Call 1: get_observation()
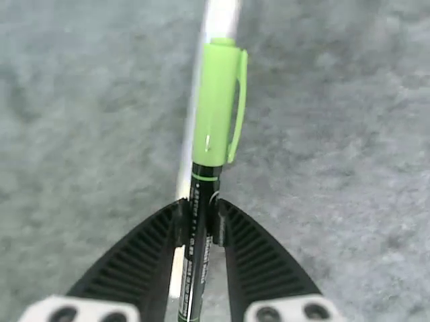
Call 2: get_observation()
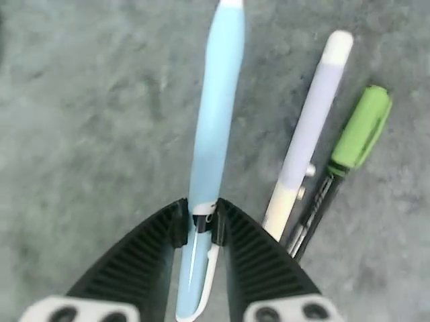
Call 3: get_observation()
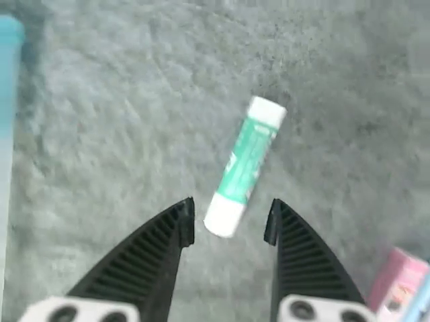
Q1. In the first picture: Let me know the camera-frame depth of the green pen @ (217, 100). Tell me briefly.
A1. Roughly 4.3 inches.

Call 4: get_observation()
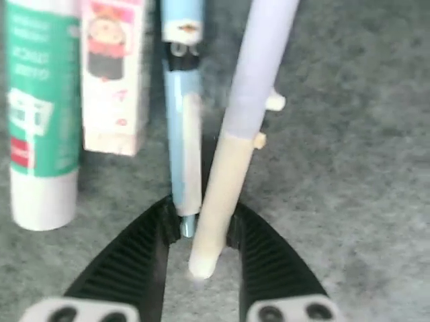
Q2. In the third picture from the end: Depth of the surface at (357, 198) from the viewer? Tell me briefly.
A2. Roughly 7.2 inches.

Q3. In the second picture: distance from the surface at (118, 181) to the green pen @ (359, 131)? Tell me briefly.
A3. approx 5.2 inches

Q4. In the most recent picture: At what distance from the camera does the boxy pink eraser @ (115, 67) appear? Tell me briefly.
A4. Somewhere near 3.3 inches.

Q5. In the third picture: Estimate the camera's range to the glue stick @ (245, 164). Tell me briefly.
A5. 7.5 inches from the camera.

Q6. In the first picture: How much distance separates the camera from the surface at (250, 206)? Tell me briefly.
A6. Close to 6.3 inches.

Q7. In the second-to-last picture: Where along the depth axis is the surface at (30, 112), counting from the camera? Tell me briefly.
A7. The surface at (30, 112) sits about 7.3 inches away.

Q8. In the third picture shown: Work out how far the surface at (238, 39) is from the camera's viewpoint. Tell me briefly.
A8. Roughly 7.2 inches from the viewpoint.

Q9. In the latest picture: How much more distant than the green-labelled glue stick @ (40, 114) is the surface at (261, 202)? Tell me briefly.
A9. That's about 1.1 inches.

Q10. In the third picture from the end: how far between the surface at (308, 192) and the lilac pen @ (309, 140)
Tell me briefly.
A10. My estimate is 1.4 inches.

